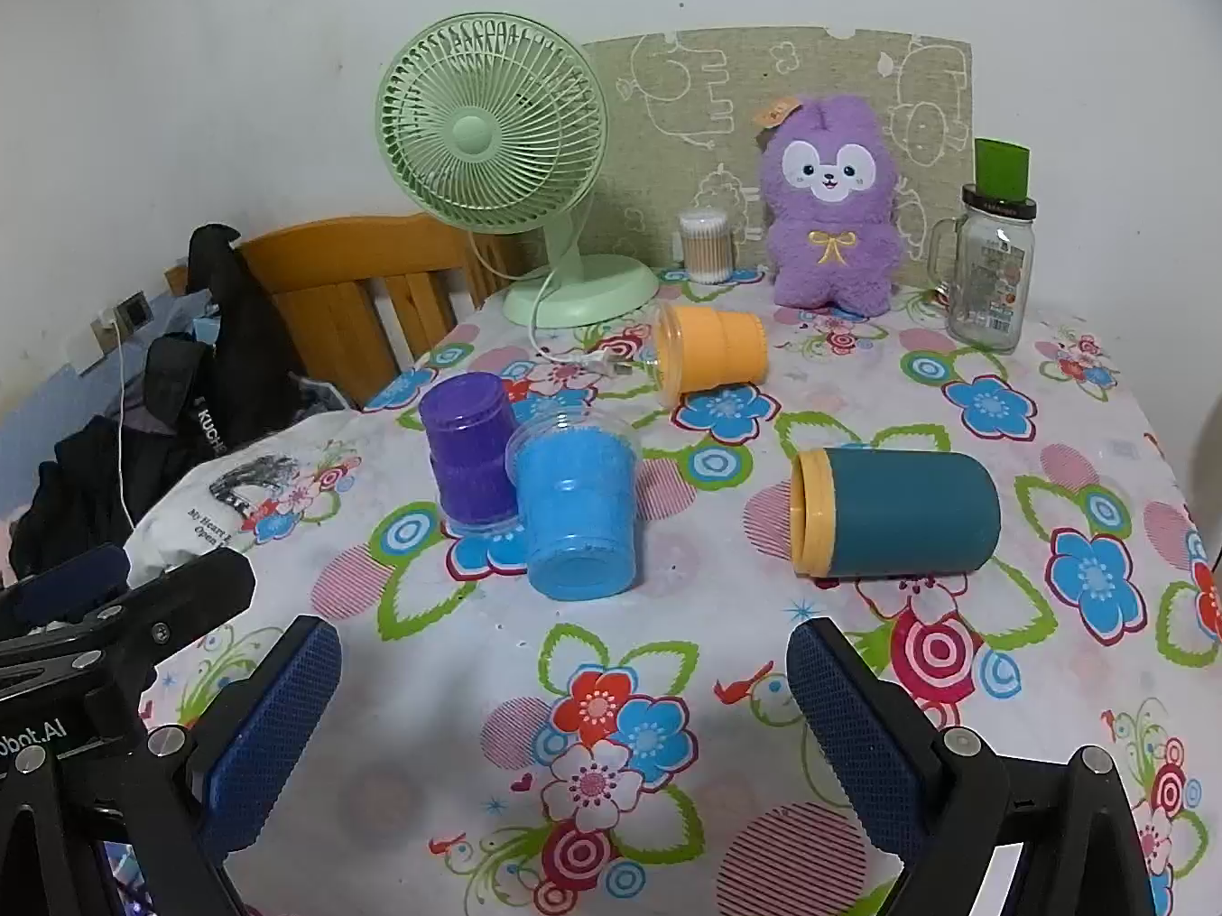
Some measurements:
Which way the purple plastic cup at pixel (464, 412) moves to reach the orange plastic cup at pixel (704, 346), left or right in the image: right.
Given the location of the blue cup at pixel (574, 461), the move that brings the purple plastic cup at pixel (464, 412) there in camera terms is 6.1 centimeters right, 2.8 centimeters down and 2.8 centimeters back.
